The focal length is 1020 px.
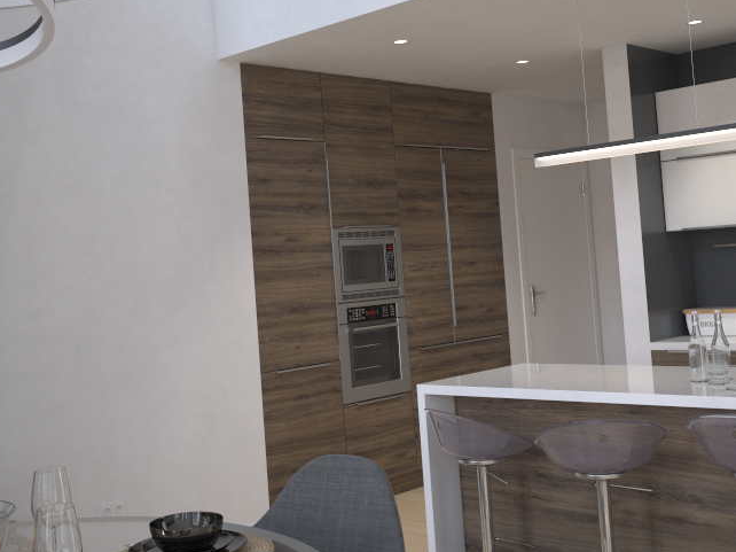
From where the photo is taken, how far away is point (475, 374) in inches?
183

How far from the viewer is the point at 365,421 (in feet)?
19.4

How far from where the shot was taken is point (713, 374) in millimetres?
3798

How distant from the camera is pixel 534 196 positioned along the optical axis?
24.0 feet

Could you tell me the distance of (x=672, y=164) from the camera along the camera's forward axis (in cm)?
579

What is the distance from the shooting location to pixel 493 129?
698cm

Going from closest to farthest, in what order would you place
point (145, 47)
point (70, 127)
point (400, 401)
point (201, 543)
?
point (201, 543)
point (70, 127)
point (145, 47)
point (400, 401)

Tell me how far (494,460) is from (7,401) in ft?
6.76

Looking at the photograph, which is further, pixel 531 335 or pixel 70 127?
pixel 531 335

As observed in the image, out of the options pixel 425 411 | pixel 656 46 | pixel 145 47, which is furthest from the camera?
pixel 656 46

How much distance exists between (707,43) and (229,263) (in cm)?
298

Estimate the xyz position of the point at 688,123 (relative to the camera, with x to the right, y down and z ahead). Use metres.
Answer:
(1.79, -0.85, 5.71)

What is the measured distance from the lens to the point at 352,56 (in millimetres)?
5420

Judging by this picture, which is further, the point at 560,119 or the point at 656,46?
the point at 560,119

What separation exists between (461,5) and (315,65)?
1307 millimetres

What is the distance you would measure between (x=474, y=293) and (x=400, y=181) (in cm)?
98

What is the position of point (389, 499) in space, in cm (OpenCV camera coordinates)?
(5, 53, 246)

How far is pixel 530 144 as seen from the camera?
7.30m

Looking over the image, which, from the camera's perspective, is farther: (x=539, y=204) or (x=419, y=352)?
(x=539, y=204)

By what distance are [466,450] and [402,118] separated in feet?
9.24

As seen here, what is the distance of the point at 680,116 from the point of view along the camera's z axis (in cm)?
574

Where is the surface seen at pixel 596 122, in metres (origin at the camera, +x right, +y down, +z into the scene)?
(1.75, -1.18, 7.80)

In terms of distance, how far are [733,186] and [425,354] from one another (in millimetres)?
2040
